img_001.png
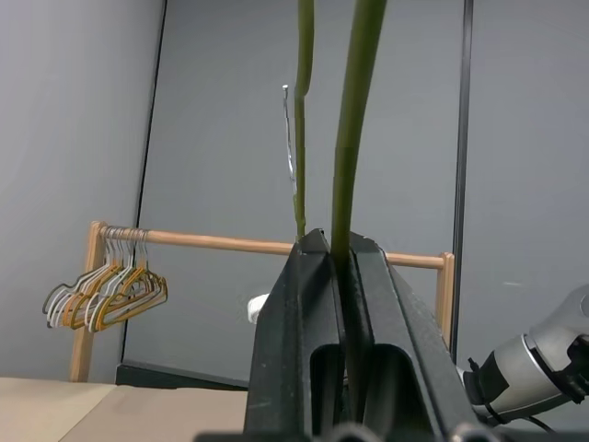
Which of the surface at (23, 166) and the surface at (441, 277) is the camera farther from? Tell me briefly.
The surface at (23, 166).
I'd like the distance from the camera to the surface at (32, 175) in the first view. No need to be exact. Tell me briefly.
872 millimeters, roughly.
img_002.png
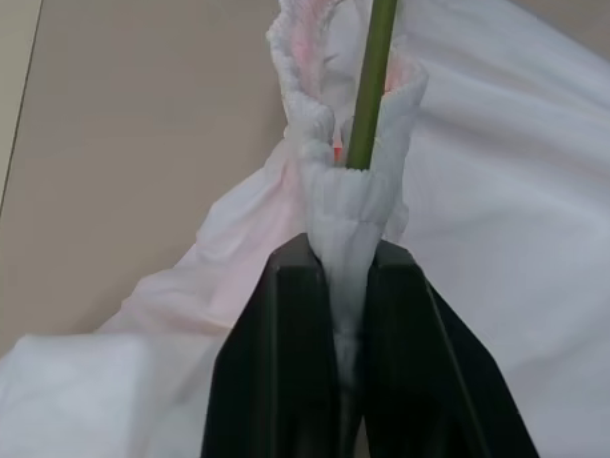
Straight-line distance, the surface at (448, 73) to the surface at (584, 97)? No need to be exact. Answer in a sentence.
That's roughly 59 millimeters.
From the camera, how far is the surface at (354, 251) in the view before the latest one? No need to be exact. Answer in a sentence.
It's roughly 78 millimeters from the lens.
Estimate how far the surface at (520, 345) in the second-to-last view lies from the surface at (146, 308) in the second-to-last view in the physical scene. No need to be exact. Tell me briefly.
690 millimeters
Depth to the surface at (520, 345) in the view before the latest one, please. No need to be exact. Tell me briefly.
Depth: 359 millimeters.
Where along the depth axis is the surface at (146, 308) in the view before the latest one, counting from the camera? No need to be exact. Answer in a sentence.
It's about 777 millimeters away.
